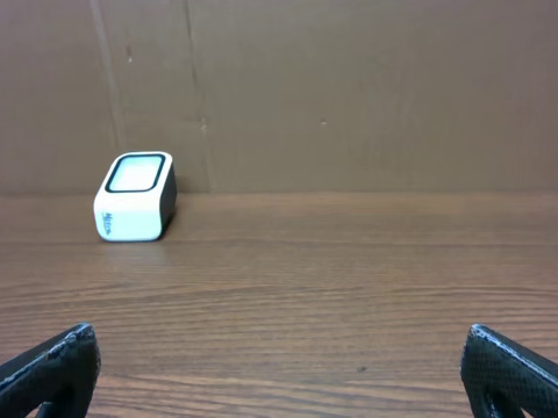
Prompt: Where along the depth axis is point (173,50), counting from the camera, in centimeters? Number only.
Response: 56.9

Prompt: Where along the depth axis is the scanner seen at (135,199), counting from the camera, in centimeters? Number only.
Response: 49.6

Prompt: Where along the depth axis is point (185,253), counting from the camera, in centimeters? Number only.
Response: 48.2

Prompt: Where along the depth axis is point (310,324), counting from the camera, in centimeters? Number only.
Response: 35.8

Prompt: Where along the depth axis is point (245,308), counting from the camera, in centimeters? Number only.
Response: 38.5

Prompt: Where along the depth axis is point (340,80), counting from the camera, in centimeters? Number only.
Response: 57.0

